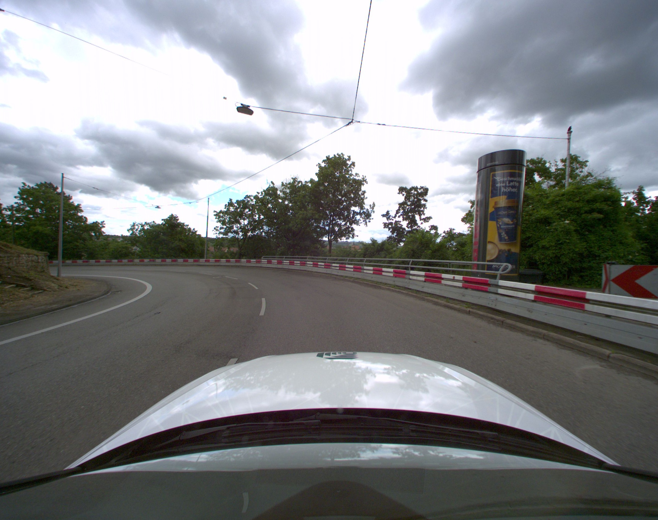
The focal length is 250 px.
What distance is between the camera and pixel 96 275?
2661 centimetres

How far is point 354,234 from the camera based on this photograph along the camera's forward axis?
25893 millimetres

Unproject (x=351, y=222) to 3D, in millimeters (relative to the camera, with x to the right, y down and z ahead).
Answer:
(1773, -3567, 24927)

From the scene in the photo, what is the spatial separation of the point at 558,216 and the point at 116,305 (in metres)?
19.2

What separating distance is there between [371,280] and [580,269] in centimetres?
955

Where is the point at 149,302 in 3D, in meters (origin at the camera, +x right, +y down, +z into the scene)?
(-7.37, 1.71, 9.84)

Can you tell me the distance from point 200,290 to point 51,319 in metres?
5.76

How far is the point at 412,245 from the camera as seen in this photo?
53.5 ft

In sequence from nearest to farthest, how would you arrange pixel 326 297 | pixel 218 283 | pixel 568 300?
1. pixel 568 300
2. pixel 326 297
3. pixel 218 283

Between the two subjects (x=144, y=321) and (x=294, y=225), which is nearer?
(x=144, y=321)

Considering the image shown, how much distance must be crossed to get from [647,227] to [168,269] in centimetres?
4075

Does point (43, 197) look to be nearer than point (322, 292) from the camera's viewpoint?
No

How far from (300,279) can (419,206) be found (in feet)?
48.1

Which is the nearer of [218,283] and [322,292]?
[322,292]

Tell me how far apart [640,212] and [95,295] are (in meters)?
31.4

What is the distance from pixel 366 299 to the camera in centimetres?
849

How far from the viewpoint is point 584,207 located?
11.3 m

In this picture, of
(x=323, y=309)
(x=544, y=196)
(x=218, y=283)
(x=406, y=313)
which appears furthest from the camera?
(x=218, y=283)

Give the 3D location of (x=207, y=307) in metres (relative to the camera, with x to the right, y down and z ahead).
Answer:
(-4.19, 1.59, 8.16)

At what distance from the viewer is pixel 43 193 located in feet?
138

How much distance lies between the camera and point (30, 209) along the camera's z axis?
153 ft

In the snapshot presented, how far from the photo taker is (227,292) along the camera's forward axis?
11.5 meters

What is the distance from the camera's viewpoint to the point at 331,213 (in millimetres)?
24620
